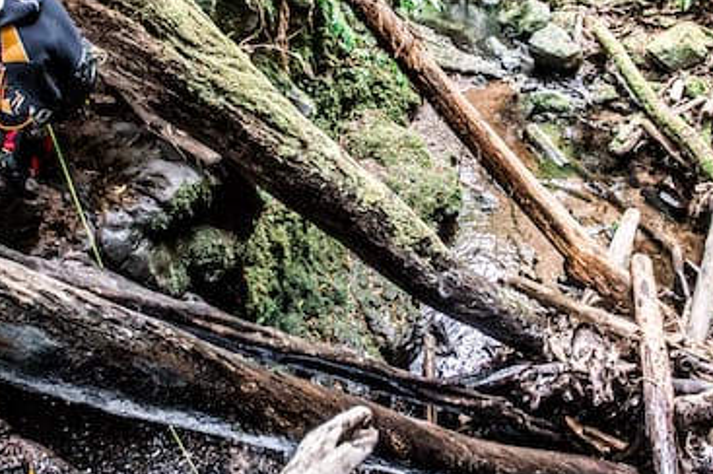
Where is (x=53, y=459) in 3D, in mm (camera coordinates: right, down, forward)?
(-1270, 903, 2639)

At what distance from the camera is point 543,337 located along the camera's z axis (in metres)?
3.43

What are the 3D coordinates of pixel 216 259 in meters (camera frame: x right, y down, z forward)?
(-0.73, 0.09, 3.17)

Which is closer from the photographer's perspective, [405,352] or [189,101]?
[189,101]

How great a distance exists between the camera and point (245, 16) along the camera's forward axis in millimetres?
3788

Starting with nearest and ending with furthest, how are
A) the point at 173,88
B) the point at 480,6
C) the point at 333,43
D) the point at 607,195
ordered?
1. the point at 173,88
2. the point at 333,43
3. the point at 607,195
4. the point at 480,6

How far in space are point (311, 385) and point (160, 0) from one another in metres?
1.78

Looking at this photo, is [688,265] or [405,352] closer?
[405,352]

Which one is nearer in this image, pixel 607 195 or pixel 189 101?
pixel 189 101

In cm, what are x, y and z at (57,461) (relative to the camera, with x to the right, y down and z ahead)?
(-126, 91, 264)

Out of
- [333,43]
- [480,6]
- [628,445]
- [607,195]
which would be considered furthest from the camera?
[480,6]

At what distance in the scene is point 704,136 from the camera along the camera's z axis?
617cm

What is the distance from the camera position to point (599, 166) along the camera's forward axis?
21.2 ft

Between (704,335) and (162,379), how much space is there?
3.17 metres

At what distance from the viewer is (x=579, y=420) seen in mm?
3335

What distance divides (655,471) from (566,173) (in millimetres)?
3917

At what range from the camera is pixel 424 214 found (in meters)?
4.75

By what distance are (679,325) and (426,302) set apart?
5.07ft

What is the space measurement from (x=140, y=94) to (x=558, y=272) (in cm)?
365

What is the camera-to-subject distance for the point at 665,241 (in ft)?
18.1

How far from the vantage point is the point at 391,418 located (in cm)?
247

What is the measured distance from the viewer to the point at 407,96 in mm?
5994

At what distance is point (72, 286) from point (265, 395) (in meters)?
0.79
